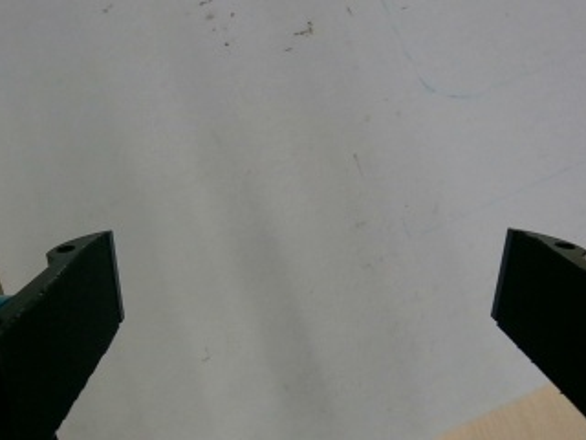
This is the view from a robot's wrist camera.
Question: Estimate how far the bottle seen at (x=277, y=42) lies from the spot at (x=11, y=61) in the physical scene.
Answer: No bottle in view.

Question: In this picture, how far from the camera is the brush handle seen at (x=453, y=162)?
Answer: Brush handle not visible.

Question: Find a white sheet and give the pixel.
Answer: (x=260, y=184)

